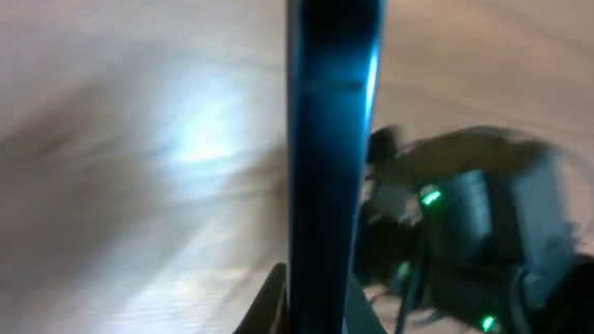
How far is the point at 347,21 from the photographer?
4.0cm

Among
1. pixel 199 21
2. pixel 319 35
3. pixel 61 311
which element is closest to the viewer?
pixel 319 35

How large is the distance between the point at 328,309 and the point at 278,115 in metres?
0.313

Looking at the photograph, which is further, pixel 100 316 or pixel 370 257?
pixel 100 316

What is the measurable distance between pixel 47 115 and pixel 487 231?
1.046ft

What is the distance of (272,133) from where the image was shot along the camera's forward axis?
36.0 centimetres

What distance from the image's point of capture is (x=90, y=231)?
284mm

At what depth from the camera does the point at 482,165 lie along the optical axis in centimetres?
16.3

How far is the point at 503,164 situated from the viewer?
6.21 inches

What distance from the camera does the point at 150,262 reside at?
306mm

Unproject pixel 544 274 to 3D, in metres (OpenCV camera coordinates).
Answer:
(0.125, 0.055, 0.170)

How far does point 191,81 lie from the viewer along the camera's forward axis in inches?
12.62

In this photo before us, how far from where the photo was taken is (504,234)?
16.3 cm

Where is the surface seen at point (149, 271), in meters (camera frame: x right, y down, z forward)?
(-0.133, 0.094, 0.306)

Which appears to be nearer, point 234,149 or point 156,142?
point 156,142

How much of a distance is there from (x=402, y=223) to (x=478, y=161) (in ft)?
0.316

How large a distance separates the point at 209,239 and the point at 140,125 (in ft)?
0.406

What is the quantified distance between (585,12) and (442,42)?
44.9 cm

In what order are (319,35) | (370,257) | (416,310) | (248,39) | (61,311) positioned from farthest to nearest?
(248,39) > (61,311) > (370,257) > (416,310) > (319,35)

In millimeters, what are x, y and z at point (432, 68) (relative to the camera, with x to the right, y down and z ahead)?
(191, -139, 475)

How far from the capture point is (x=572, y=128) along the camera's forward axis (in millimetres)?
669

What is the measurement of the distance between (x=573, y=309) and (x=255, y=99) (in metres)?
0.293

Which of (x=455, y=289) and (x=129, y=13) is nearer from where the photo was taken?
(x=455, y=289)
